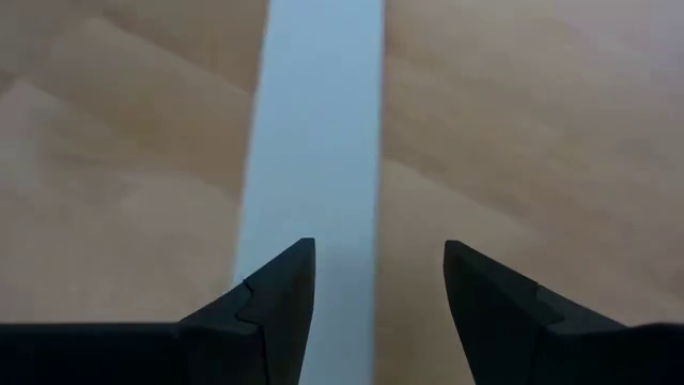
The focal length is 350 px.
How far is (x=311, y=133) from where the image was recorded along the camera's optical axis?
0.152 meters

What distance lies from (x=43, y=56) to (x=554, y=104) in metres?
0.244

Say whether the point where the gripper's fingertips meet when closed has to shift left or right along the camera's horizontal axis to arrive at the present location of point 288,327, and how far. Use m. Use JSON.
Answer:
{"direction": "left", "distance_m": 0.022}

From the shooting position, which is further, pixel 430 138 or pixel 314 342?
pixel 430 138

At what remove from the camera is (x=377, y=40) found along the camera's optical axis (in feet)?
0.529

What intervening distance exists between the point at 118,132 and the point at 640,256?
0.736 ft

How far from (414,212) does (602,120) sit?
9.1 cm

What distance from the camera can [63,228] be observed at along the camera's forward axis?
0.481ft

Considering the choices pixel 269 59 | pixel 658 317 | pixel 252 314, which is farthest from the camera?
pixel 269 59

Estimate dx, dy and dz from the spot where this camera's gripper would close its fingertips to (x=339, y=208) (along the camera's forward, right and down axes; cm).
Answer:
(3.3, -1.3, -1.3)

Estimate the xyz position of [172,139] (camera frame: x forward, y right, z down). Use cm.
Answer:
(15.6, -7.8, -2.5)

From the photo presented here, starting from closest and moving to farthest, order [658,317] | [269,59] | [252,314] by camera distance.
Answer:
[252,314] < [658,317] < [269,59]

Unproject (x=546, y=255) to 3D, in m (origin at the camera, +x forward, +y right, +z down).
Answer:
(0.134, 0.079, 0.024)

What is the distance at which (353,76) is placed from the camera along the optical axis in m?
0.158

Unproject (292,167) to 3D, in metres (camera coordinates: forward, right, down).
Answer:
(0.148, -0.022, -0.011)

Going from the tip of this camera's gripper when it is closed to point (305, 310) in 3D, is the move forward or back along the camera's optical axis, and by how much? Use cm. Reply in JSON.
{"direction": "back", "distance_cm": 2.2}

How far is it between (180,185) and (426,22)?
5.36 inches

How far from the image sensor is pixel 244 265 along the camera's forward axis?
0.452ft

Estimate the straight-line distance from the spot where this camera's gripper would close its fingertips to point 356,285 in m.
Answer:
0.031

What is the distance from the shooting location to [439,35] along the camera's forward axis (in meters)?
0.163

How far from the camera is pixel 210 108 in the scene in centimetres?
15.9

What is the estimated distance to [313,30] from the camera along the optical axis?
0.540 feet

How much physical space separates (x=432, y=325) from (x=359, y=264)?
35 mm

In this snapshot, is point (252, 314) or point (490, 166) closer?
point (252, 314)

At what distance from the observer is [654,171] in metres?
0.139
